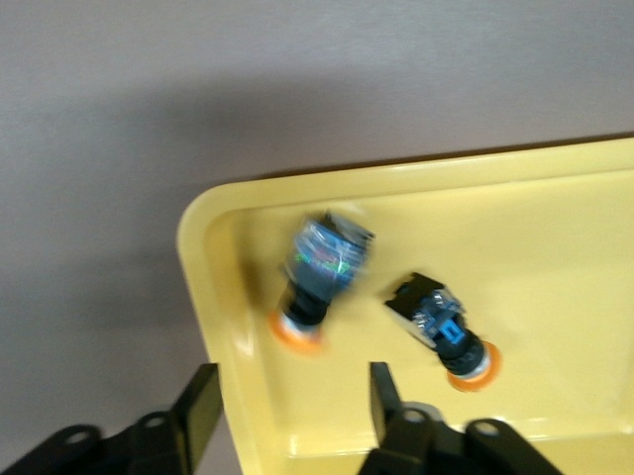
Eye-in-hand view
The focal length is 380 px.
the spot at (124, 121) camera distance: 21.4 cm
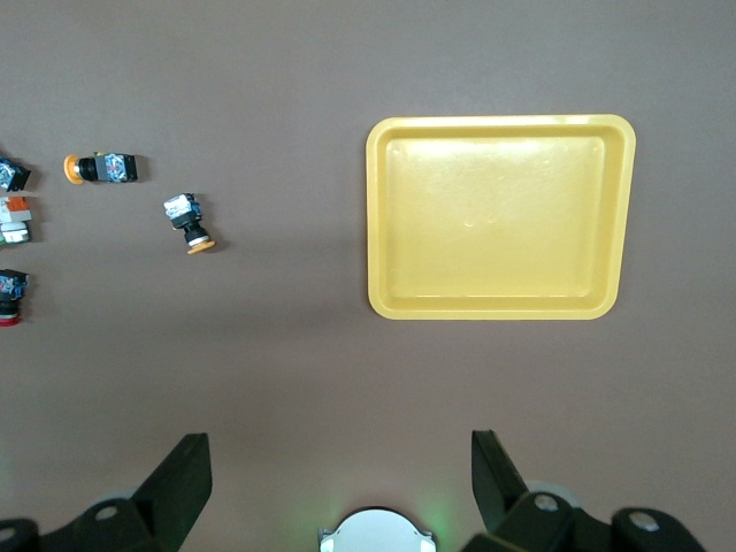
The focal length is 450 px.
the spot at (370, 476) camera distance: 70.6 cm
